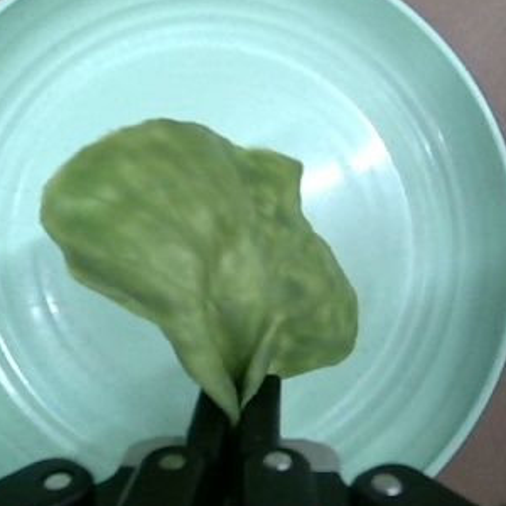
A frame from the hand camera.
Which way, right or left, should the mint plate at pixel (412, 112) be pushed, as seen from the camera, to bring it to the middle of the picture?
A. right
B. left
B
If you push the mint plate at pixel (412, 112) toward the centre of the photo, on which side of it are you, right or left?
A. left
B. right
B
